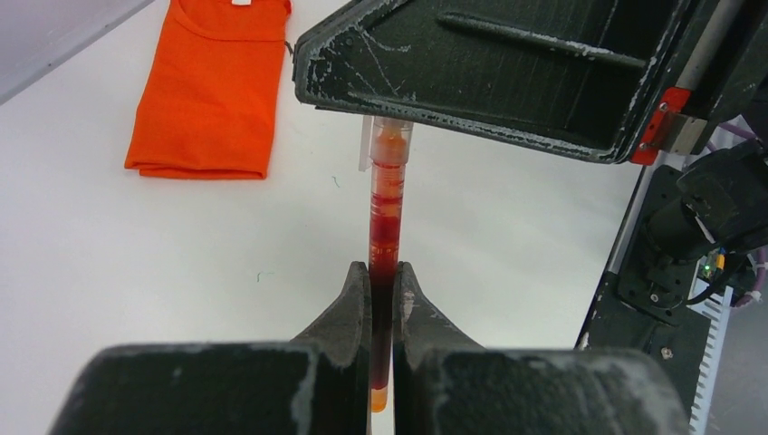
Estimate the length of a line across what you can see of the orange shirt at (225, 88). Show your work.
Real span ≈ 15.2 cm
Edge pixels: (148, 78), (276, 96)
Apparent span = √((276 − 148)² + (96 − 78)²) = 129 px
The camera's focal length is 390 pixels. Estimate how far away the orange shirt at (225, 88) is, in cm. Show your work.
Depth = focal length × real span ÷ apparent span = 390 × 15.2 ÷ 129 = 46.0 cm
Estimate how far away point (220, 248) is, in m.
0.406
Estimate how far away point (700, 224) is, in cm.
36.7
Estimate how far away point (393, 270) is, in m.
0.128
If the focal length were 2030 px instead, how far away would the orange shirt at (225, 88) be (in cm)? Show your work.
Depth = focal length × real span ÷ apparent span = 2030 × 15.2 ÷ 129 = 239.2 cm
